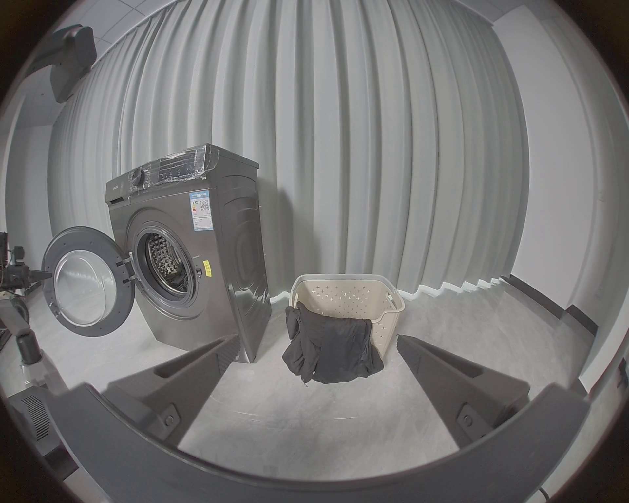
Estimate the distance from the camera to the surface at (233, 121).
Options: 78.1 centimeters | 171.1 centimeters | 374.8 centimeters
78.1 centimeters
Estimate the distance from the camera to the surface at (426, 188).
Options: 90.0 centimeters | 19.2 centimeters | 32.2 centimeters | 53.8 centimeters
90.0 centimeters
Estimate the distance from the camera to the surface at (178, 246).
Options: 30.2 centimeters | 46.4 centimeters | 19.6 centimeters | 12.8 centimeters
46.4 centimeters
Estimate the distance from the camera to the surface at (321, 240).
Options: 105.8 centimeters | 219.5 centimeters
105.8 centimeters
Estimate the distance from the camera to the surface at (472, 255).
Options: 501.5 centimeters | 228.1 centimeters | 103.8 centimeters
103.8 centimeters
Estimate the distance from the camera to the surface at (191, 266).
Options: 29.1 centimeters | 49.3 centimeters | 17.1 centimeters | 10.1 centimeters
49.3 centimeters
